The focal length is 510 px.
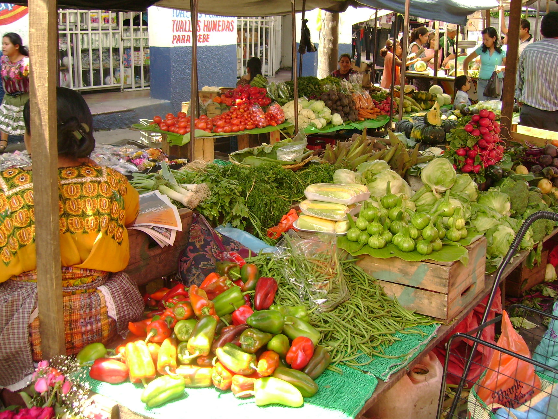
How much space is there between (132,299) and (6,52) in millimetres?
6453

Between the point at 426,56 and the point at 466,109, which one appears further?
the point at 426,56

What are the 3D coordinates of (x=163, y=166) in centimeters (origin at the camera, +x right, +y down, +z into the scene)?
(-90, -33, 396)

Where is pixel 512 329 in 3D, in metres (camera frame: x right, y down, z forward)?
(1.15, 0.59, 2.48)

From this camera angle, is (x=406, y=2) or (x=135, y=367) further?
(x=406, y=2)

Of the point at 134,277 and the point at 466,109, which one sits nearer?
the point at 134,277

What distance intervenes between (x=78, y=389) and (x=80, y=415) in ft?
0.39

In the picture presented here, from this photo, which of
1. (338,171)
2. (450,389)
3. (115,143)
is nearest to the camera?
(450,389)

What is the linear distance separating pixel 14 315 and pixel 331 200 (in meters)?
1.96

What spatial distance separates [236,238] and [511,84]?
3.74 m

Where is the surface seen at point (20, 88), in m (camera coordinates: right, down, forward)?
(-3.86, -1.81, 7.63)

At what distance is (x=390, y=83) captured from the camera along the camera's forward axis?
12.6 metres

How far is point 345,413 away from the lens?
2.18 m

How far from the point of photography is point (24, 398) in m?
2.25

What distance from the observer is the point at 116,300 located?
8.61ft

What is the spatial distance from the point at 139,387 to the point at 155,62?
9.48 meters

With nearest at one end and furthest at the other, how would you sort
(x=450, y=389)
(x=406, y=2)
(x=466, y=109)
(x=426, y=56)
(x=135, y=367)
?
(x=135, y=367) → (x=450, y=389) → (x=466, y=109) → (x=406, y=2) → (x=426, y=56)

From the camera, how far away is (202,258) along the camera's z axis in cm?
327

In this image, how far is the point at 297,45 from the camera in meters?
16.3

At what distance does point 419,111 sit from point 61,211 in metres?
8.54

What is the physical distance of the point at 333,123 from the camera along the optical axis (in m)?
8.05

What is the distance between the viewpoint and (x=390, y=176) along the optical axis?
390cm

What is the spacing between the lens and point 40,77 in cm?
207
